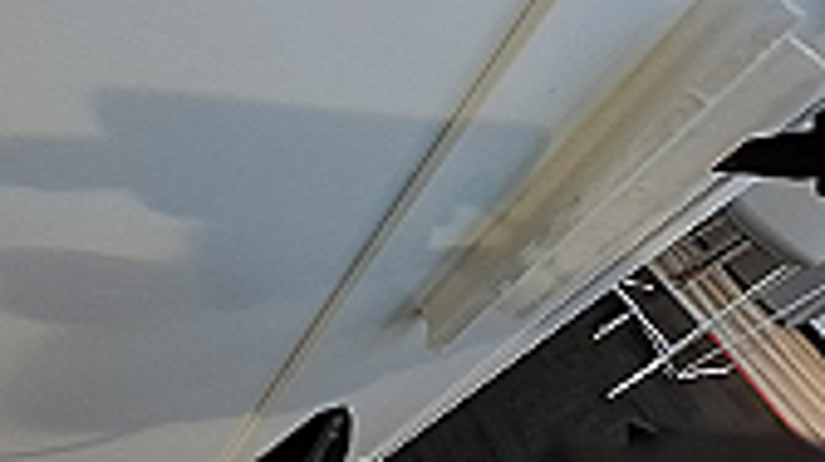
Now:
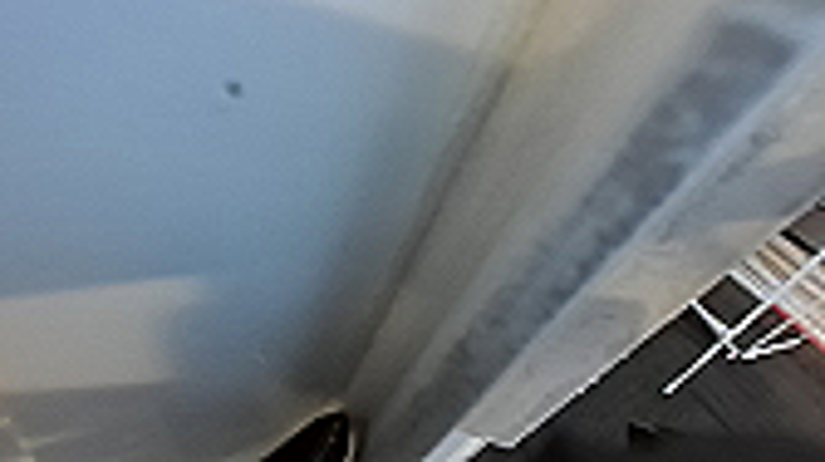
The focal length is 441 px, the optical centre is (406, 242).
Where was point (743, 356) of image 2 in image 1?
[679, 376]
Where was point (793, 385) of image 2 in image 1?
[716, 406]
